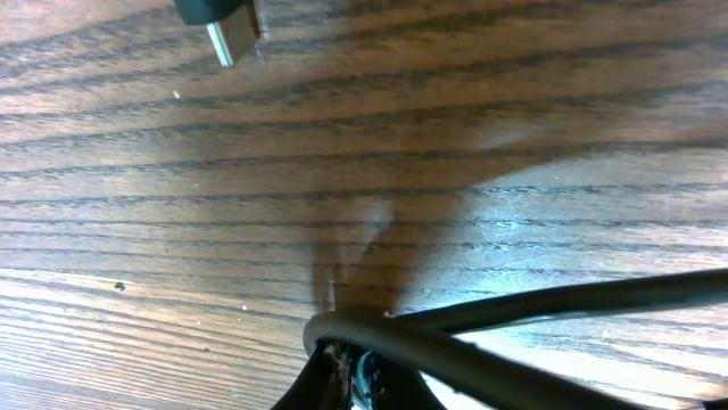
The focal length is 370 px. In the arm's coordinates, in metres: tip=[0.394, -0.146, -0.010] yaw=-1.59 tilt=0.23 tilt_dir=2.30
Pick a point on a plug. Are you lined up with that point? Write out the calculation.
Plug: at (229, 18)
Going straight down, the gripper lands at: (362, 331)
Error right in the image ≈ -0.017 m
Error up in the image ≈ 0.074 m
Image right, in the arm's axes = (cos(yaw), sin(yaw)) = (cos(-1.59), sin(-1.59)) = (-0.019, -1.000)
Image up, in the arm's axes = (-sin(yaw), cos(yaw)) = (1.000, -0.019)
Move = error right × image right + error up × image up = -0.017 × (-0.019, -1.000) + 0.074 × (1.000, -0.019) = (0.074, 0.016) m
Target = tip + move = (0.394, -0.146) + (0.074, 0.016) = (0.468, -0.130) m
Length of the move = √(0.074² + 0.016²) = 0.076 m
Lined up (within 0.02 m)? 0.076 ≥ 0.02, so no
